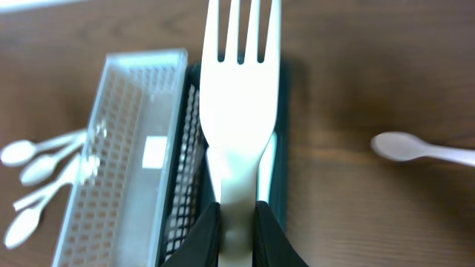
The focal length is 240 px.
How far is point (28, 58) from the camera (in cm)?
50.2
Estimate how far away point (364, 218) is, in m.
0.282
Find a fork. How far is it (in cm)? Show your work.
Pixel: (238, 102)
Endpoints: (203, 130), (271, 134)
Size in pixels = √((271 − 203)² + (134 − 130)²) = 68 px
True size ≈ 2.5 cm
Depth = focal length × true size ÷ size in pixels = 240 × 2.5 ÷ 68 = 8.8 cm
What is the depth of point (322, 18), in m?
0.367
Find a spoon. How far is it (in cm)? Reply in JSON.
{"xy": [399, 147], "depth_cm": 29.3}
